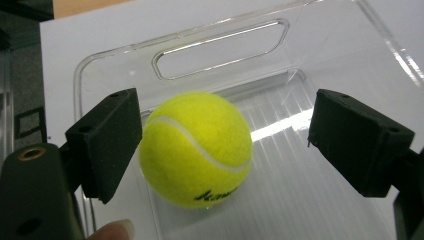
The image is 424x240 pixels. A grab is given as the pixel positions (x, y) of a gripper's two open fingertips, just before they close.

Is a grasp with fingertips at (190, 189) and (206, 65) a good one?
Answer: No

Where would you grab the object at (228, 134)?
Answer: [[131, 180], [260, 124]]

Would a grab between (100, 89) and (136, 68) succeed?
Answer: No

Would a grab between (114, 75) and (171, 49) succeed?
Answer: No

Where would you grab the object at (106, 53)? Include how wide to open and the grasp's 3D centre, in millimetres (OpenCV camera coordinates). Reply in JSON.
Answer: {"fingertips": [[106, 67], [131, 91]], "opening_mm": 29, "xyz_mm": [-67, -29, 155]}

